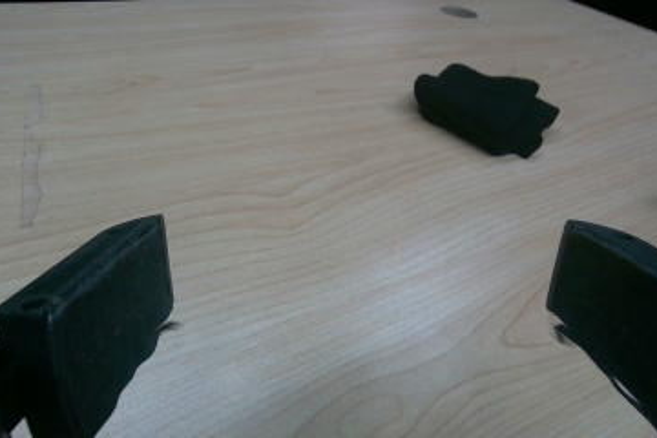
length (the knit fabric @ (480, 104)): 9.6 cm
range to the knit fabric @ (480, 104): 26.3 cm
